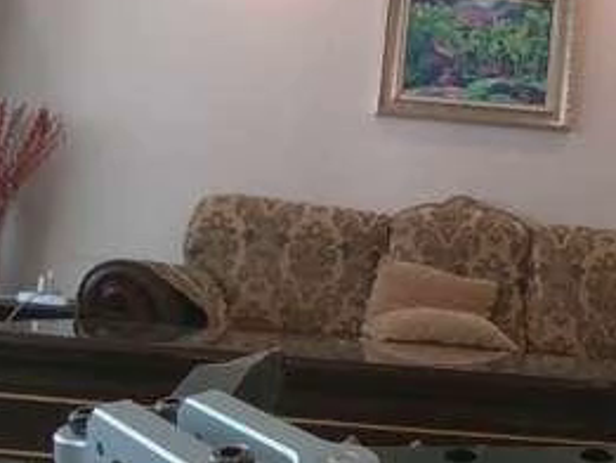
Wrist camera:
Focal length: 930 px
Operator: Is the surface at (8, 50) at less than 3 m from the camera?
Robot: no
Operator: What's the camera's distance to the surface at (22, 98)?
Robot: Along the camera's viewing axis, the surface at (22, 98) is 3.98 m out.
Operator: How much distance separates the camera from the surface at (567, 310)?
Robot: The z-distance from the camera to the surface at (567, 310) is 3.26 m.
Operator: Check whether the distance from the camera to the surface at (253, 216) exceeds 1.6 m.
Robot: yes
